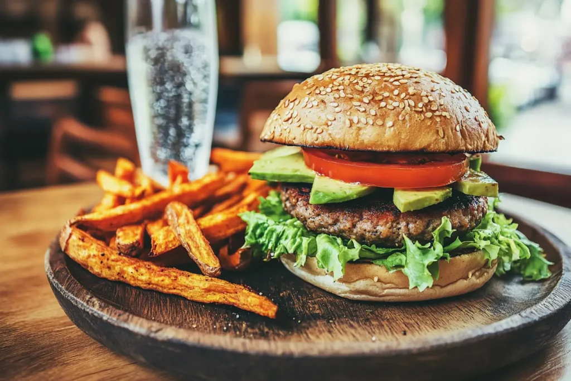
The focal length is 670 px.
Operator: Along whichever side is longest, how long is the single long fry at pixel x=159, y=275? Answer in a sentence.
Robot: It measures roughly 105 mm.
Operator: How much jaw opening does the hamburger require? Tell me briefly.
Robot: 118 mm, roughly.
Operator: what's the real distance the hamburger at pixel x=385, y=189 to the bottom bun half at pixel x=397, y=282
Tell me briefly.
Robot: Best guess: 51 mm.
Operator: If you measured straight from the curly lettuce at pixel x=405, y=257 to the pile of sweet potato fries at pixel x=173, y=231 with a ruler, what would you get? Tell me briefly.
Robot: About 116 mm.
